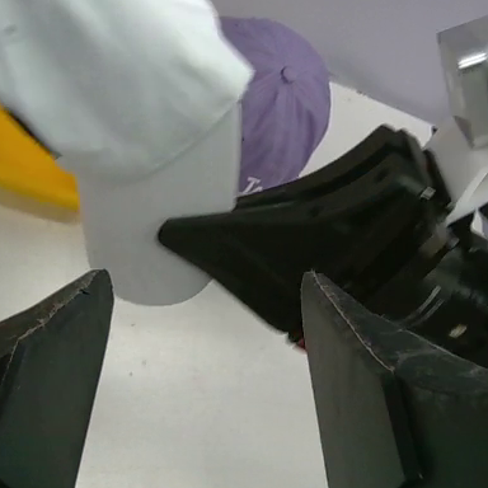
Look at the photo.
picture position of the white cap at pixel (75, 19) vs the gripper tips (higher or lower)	higher
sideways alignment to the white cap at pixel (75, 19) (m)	left 0.053
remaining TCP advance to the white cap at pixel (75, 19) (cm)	10.4
